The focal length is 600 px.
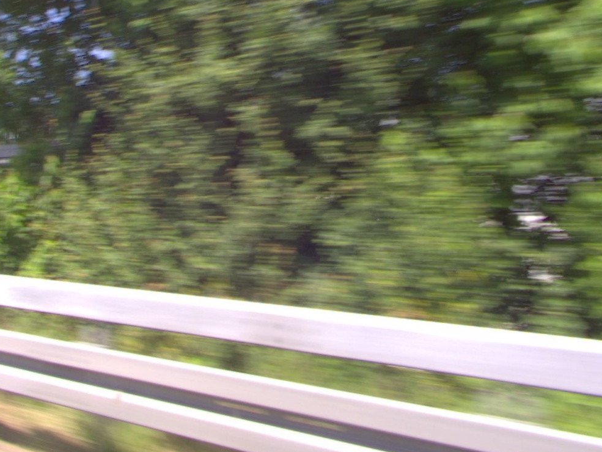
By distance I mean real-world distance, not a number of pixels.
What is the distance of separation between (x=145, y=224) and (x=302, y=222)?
1605mm

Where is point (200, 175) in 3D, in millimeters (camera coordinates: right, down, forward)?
(-1073, -519, 6321)

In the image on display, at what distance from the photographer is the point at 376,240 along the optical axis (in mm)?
5520

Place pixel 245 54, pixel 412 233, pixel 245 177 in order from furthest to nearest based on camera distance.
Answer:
1. pixel 245 177
2. pixel 245 54
3. pixel 412 233

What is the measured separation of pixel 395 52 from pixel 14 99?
752 cm

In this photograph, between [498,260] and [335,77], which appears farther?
[335,77]

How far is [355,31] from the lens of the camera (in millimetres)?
5536

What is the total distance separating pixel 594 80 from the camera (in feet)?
18.5

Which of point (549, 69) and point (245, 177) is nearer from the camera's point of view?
point (549, 69)

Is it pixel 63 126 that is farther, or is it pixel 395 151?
pixel 63 126

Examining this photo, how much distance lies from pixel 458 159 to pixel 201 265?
253 cm

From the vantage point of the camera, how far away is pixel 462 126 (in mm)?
5787

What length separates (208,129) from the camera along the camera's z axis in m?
5.97

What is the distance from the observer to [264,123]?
19.1 ft

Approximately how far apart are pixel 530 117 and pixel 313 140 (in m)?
1.90

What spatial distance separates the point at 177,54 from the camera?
619cm

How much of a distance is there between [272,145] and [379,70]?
4.20ft

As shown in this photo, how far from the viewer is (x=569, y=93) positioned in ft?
18.4

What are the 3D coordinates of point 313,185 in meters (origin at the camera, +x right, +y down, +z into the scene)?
(0.11, -0.39, 6.06)

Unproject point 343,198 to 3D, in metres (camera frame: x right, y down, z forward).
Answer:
(0.43, -0.28, 6.48)

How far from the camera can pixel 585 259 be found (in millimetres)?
5604

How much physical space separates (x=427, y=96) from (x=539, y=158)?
1.41 meters

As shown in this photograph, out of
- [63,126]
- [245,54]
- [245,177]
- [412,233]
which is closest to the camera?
[412,233]
